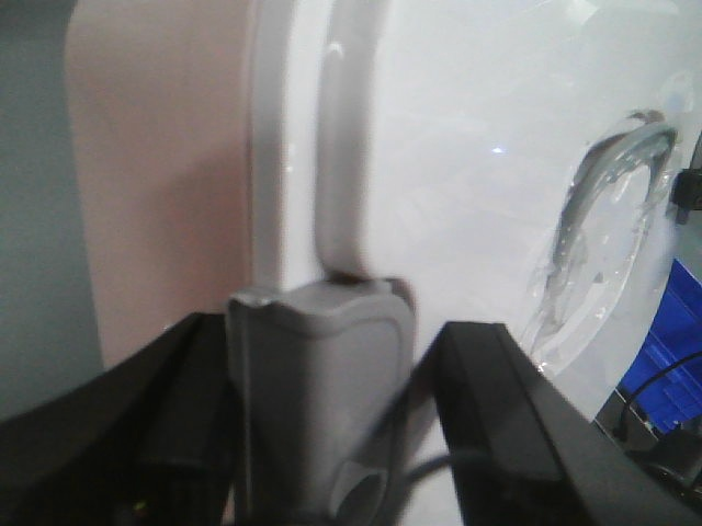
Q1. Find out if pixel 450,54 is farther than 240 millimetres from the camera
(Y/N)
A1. N

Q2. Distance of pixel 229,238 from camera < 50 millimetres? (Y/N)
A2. N

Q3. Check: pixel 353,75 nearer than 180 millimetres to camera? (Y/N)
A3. Y

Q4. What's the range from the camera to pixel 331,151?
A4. It's about 87 millimetres away.

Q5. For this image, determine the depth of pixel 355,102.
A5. I'd estimate 84 millimetres.

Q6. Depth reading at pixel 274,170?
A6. 85 millimetres, roughly.

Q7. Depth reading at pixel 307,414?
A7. 91 millimetres.

